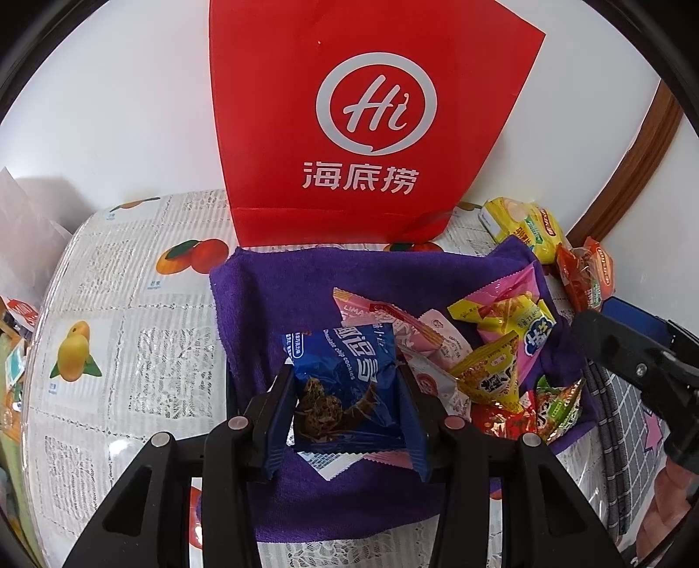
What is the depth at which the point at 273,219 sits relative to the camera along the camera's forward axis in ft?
0.769

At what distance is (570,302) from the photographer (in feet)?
0.967

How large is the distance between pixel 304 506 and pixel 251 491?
0.036 metres

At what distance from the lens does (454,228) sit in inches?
13.09

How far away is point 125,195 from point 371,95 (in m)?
0.353

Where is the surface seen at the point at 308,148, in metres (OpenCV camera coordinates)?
(-0.025, -0.112, 0.170)

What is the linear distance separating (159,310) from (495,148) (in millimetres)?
458

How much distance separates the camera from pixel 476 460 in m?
0.060

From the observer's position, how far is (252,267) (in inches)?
8.14

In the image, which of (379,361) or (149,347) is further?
(149,347)

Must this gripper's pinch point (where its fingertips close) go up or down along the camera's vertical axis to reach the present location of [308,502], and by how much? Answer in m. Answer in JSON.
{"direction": "down", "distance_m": 0.096}

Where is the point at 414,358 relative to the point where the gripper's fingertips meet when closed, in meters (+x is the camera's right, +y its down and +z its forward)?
(0.040, -0.004, 0.014)

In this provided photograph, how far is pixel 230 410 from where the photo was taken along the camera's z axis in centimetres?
14.9

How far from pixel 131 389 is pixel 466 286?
32.4 centimetres

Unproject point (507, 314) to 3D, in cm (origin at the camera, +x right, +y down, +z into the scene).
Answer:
(14.2, 0.9, 20.2)

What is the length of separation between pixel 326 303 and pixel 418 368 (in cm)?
11.0

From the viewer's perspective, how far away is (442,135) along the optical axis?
0.166 metres

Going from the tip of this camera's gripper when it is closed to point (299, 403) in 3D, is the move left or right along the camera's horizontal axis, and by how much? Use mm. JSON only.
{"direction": "left", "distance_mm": 18}

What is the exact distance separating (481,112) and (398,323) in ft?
0.569

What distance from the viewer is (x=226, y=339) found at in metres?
0.167

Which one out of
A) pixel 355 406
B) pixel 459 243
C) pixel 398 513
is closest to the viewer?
pixel 355 406

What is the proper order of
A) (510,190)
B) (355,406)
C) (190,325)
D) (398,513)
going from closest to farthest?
(355,406)
(398,513)
(190,325)
(510,190)

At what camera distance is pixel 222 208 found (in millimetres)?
287

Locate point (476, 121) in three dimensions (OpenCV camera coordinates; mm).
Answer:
(103, -141, 152)

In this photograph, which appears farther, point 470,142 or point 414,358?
point 470,142

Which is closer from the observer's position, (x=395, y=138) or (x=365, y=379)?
(x=365, y=379)

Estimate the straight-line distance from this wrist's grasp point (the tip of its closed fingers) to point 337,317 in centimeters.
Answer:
9.4
